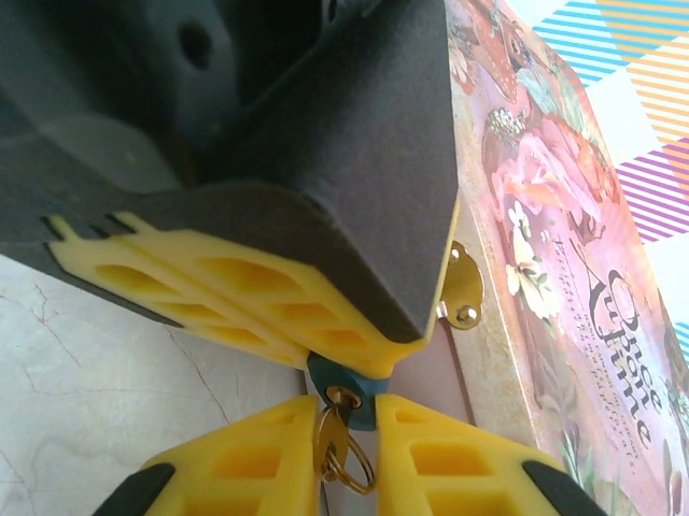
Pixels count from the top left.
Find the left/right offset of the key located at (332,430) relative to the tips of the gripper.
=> left: 0.3 cm
